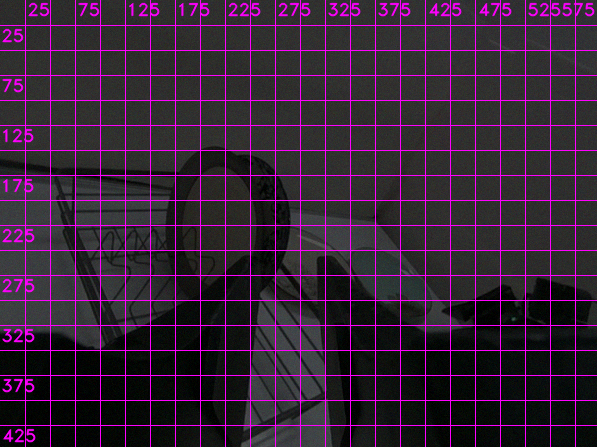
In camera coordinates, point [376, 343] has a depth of 7.1 cm.
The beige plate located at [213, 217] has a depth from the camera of 58.4 cm.
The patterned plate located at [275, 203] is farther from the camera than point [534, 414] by 48.3 cm.
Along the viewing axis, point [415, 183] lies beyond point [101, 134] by 39.2 cm.
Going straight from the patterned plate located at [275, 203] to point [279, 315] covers 22.9 cm.
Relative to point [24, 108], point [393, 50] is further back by 22.8 cm.
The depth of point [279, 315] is 66.5 cm.
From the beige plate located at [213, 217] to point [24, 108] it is 34.1 cm.
